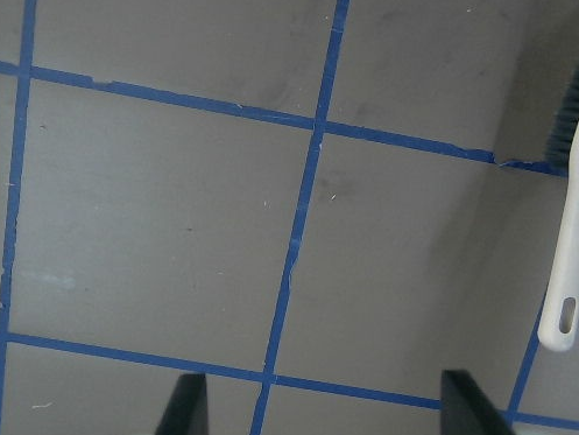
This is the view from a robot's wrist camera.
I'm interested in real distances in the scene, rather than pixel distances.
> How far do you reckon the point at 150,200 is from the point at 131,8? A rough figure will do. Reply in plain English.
Somewhere around 0.16m.
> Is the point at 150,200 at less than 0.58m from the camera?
Yes
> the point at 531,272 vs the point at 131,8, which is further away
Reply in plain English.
The point at 531,272 is more distant.
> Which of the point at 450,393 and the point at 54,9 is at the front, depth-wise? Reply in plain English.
Going with the point at 450,393.
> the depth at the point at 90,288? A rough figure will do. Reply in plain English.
Roughly 0.48m.
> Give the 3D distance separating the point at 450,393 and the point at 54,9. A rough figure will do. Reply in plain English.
~0.42m
